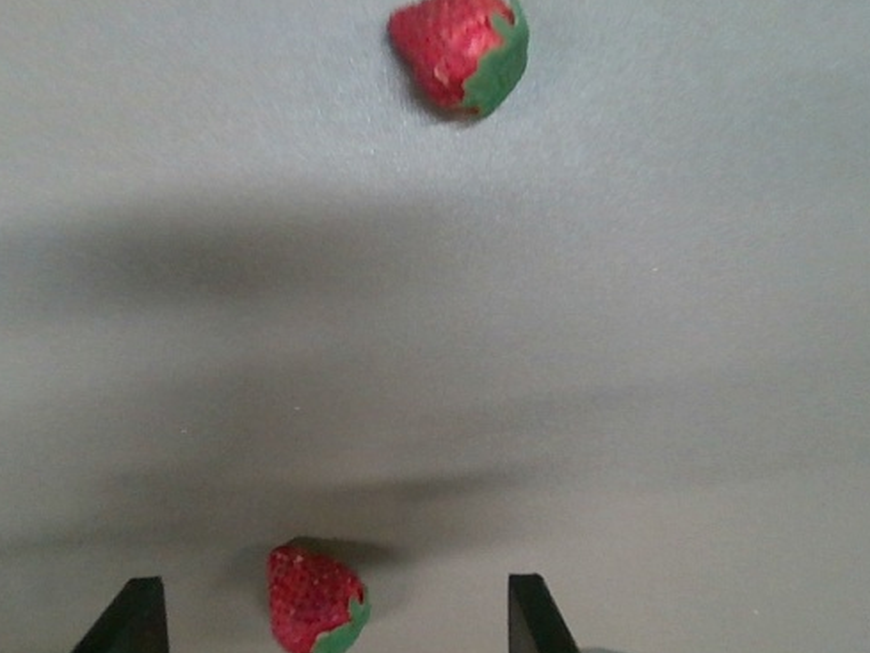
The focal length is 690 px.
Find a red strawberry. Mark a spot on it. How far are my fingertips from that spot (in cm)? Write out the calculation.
Where the fingertips would meet: pixel (338, 602), depth ≈ 16.4 cm
Red strawberry: pixel (463, 41), depth ≈ 16.9 cm
Forward = object depth - fingertip depth = 16.9 - 16.4 = 0.5 cm
Right of the fingertips ≈ 3.0 cm
Down from the fingertips ≈ -13.6 cm
Distance = sqrt(forward^2 + right^2 + down^2) = sqrt(0.5^2 + 3.0^2 + (-13.6)^2) = 13.9 cm
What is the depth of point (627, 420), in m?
0.220
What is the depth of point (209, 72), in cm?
18.9
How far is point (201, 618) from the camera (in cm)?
23.0
